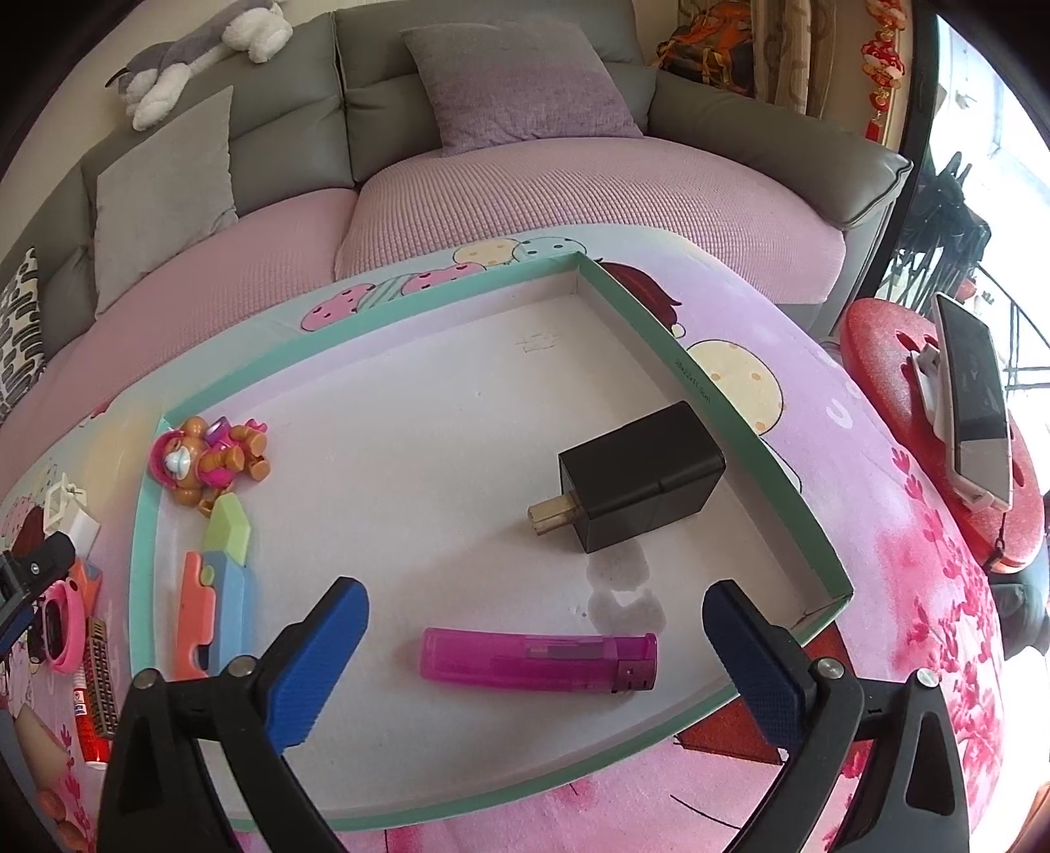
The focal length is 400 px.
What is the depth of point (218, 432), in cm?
16.7
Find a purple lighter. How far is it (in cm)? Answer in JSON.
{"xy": [539, 663], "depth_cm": 12.2}
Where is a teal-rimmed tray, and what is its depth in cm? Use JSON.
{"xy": [657, 329], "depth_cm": 18.4}
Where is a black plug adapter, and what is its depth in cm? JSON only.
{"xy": [640, 476], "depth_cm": 12.6}
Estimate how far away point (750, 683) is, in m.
0.075
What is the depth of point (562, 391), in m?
0.199
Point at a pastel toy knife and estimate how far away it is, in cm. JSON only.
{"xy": [222, 588], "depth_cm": 12.8}
